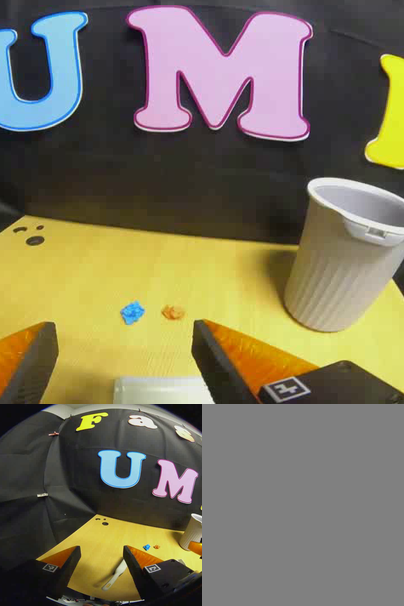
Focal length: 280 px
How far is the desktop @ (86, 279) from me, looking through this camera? 51.3cm.
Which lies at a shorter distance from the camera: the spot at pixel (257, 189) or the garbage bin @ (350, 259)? The garbage bin @ (350, 259).
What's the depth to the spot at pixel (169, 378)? 31.7cm.
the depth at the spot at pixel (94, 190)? 65.2cm.
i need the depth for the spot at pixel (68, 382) 27.0cm.
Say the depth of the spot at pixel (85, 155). 59.3cm.
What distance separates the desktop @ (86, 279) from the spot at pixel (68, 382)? 27.5cm.
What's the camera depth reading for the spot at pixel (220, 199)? 65.1cm.
